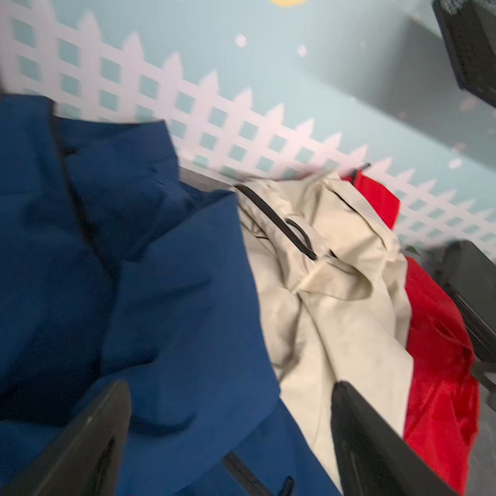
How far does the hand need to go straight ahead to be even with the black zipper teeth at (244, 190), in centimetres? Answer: about 34.8cm
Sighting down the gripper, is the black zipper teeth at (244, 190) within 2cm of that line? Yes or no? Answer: no
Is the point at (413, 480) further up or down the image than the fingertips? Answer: down
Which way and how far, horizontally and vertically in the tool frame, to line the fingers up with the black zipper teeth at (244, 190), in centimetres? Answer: right 2.6cm, then down 3.8cm
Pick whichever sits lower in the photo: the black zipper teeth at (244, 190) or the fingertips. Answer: the fingertips
